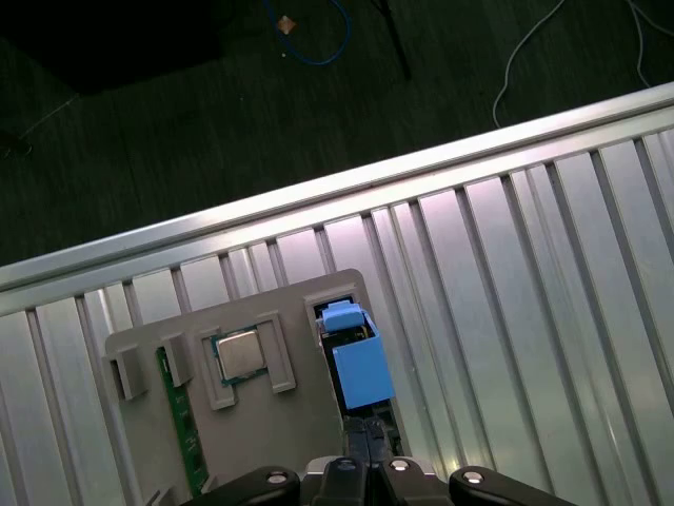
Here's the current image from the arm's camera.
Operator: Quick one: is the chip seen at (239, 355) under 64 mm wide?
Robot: Yes.
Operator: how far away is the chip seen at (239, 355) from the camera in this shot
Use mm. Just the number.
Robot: 310
